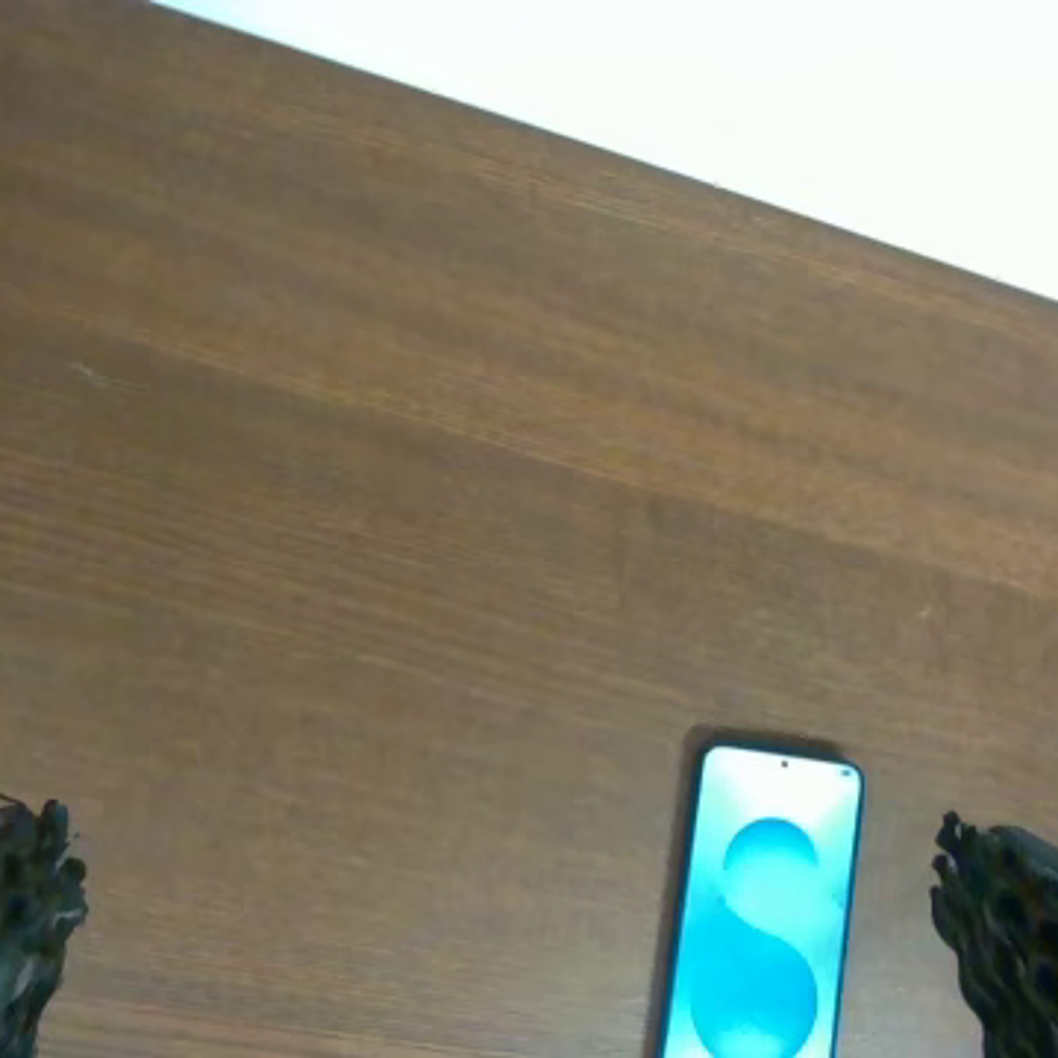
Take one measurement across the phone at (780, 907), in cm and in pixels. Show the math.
Actual span ≈ 7.7 cm
Endpoints: (676, 896), (848, 915)
Span in the image = √((848 − 676)² + (915 − 896)²) = 173 px
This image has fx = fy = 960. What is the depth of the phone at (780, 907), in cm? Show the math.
Depth = focal length × actual span / span in the image = 960 × 7.7 / 173 = 42.7 cm
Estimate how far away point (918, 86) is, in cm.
36.1
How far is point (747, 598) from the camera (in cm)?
42.9
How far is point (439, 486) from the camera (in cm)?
40.9
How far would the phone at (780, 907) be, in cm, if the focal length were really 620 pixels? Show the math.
Depth = focal length × actual span / span in the image = 620 × 7.7 / 173 = 27.6 cm
